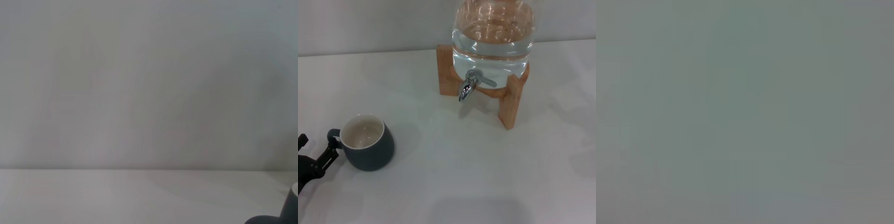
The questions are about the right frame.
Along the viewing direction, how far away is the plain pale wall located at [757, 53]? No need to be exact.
The plain pale wall located at [757, 53] sits about 0.45 m away.
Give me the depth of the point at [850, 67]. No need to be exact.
The depth is 0.44 m.
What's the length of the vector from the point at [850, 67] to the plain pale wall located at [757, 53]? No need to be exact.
My estimate is 0.08 m.
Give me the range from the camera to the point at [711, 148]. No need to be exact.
The point at [711, 148] sits about 0.45 m away.
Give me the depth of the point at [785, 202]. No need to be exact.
It's about 0.44 m away.
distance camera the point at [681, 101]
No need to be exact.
Depth: 0.46 m.
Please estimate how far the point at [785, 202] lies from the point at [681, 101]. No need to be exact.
It comes to 0.12 m.
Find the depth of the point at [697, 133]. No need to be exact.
Roughly 0.46 m from the viewpoint.
